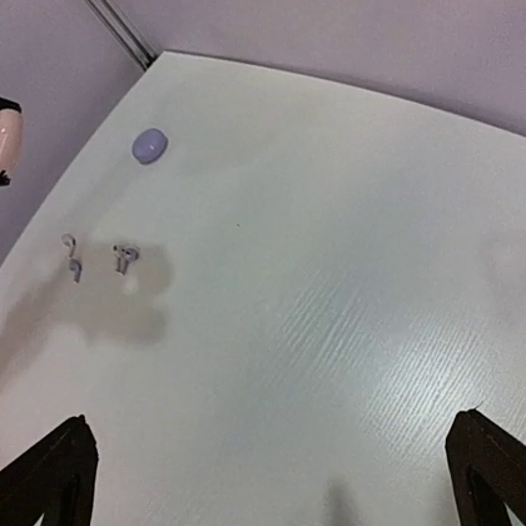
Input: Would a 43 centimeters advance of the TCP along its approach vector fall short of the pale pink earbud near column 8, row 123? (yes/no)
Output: no
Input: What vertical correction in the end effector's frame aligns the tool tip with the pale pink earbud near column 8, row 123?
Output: 4.7 centimeters up
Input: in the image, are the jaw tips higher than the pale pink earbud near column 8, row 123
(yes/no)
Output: no
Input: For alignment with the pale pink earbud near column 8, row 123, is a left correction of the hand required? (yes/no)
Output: yes
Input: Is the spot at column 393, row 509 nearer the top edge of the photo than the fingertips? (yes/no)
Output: no
